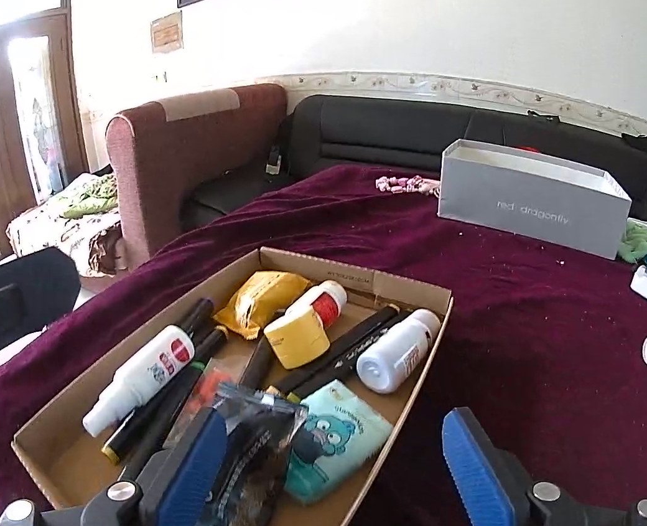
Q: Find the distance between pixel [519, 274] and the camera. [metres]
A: 0.401
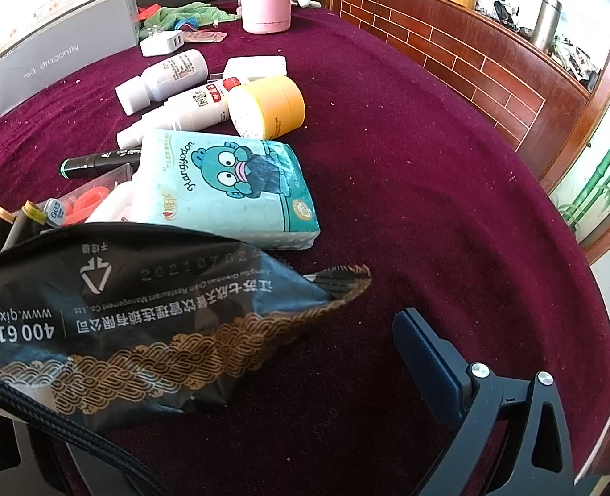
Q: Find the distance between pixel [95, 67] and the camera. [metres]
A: 0.233
